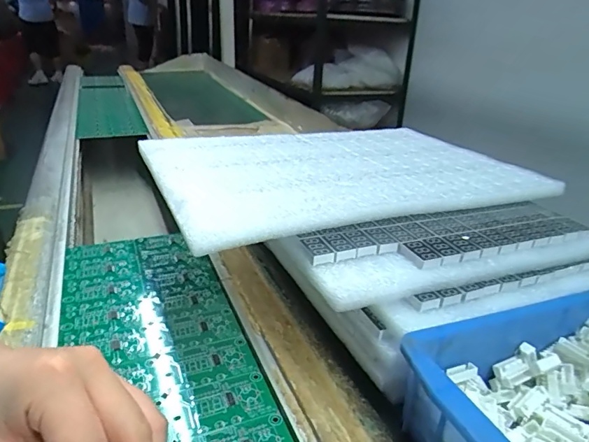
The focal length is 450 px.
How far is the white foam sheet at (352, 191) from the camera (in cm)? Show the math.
Endpoints: (168, 204), (564, 183)
Actual size ≈ 36.6 cm
Apparent size = sqrt((564 - 168)^2 + (204 - 183)^2) = 397 px
Distance = focal length * actual size / apparent size = 450 * 36.6 / 397 = 41.5 cm
